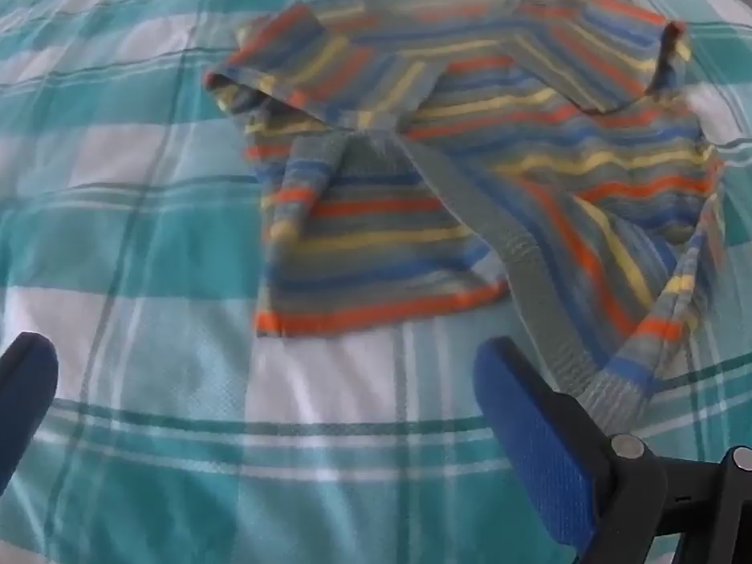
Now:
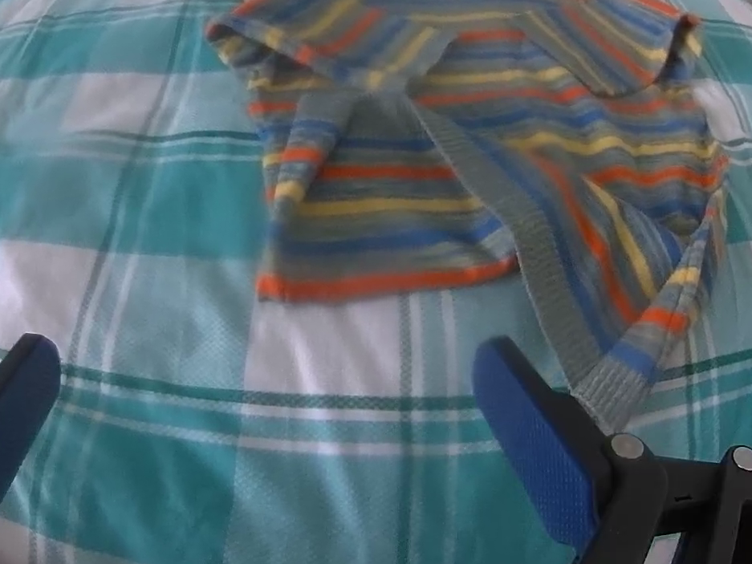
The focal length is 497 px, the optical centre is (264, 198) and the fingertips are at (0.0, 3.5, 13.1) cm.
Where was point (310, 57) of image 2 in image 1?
[302, 101]
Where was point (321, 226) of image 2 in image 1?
[316, 262]
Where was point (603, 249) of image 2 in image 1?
[595, 265]
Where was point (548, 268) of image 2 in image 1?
[539, 288]
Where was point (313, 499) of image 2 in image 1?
[313, 524]
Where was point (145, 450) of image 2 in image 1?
[153, 482]
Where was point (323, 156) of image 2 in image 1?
[316, 196]
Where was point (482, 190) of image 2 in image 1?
[469, 218]
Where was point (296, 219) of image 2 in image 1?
[291, 257]
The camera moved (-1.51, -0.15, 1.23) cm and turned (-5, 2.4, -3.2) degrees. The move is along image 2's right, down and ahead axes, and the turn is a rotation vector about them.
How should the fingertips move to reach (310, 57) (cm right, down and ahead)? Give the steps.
Same point in image 1: (302, 101)
Lens distortion: small
Without the rotation = (302, 101) rotated by (5, -2.4, 3.2) degrees = (288, 57)
Disparity in x = 288 - 310 = -22 px
Pixels from centre = 288 - 264 = 24 px
Depth = (focal length · move right - pixels from centre · move ahead) / disparity = (497 · (-1.51) - 24 · 1.23) / (-22) = (-750.47 - 29.52) / (-22) = -779.99 / (-22) = 35.5 cm
Right of the camera ≈ 3.4 cm
Down from the camera ≈ -10.4 cm
From the fingertips = (right, down, depth) - fingertips = (3.4, -10.4, 35.5) - (0.0, 3.5, 13.1) = (3.4, -13.9, 22.4) cm
Between the fingers? no
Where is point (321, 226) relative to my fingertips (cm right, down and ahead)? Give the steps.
Same point in image 1: (316, 262)
Lens distortion: small
Without the rotation = (316, 262) rotated by (5, -2.4, 3.2) degrees = (292, 220)
Disparity in x = 292 - 321 = -29 px
Pixels from centre = 292 - 264 = 28 px
Depth = (focal length · move right - pixels from centre · move ahead) / disparity = (497 · (-1.51) - 28 · 1.23) / (-29) = (-750.47 - 34.44) / (-29) = -784.91 / (-29) = 27.1 cm
Right of the camera = (x - centre x) · depth / focal length = (321 - 264) · 27.1 / 497 = 3.1 cm
Down from the camera = (y - centre y) · depth / focal length = (226 - 198) · 27.1 / 497 = 1.5 cm
From the fingertips = (right, down, depth) - fingertips = (3.1, 1.5, 27.1) - (0.0, 3.5, 13.1) = (3.1, -2.0, 14.0) cm
Between the fingers? no
